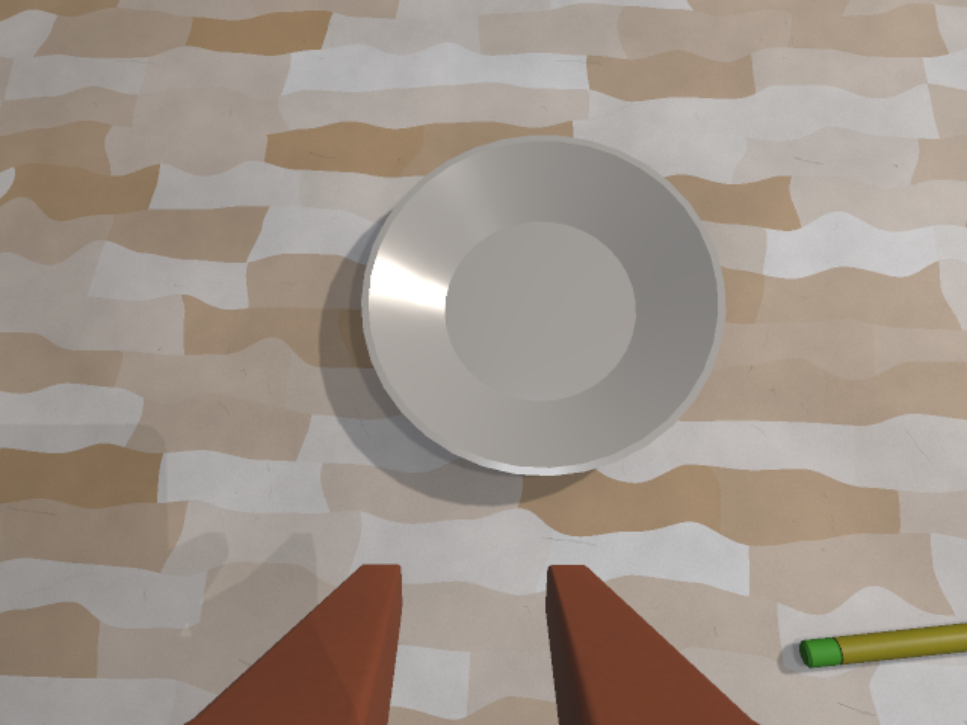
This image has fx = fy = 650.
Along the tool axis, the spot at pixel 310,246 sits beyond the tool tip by 9.0in.
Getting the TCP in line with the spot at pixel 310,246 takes 3.0in to the left and 0.3in up.
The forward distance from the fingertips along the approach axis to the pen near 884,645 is 4.3in.
